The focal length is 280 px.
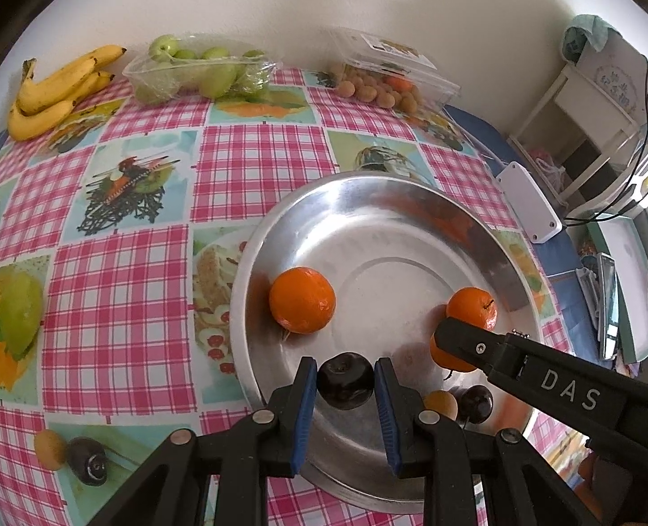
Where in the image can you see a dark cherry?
[87, 461]

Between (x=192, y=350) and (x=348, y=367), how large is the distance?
0.091m

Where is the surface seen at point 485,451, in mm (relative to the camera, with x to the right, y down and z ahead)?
(45, 52, 53)

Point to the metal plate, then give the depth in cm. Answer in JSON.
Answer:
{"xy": [293, 210], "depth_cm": 16.9}

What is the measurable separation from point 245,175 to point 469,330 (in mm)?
199

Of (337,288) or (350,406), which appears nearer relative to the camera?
(350,406)

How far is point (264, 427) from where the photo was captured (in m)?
0.066

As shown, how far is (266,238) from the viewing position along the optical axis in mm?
153

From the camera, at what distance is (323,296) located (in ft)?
0.478

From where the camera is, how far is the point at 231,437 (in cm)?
6.1

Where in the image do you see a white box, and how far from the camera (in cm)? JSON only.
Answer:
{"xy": [530, 206], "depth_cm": 29.0}

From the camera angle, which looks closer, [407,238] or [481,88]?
[407,238]

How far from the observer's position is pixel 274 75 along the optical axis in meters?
0.335

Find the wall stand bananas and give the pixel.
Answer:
(55,94)

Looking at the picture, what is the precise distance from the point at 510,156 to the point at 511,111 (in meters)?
0.163

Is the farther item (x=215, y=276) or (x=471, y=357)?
(x=215, y=276)

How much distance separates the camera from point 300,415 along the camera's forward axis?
75 mm

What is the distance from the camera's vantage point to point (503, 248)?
0.684 ft

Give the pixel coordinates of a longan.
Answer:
(49,447)

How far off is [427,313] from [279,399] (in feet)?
0.464

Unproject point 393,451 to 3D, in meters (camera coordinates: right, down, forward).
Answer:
(0.019, 0.052, 0.062)

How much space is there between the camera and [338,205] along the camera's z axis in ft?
0.649
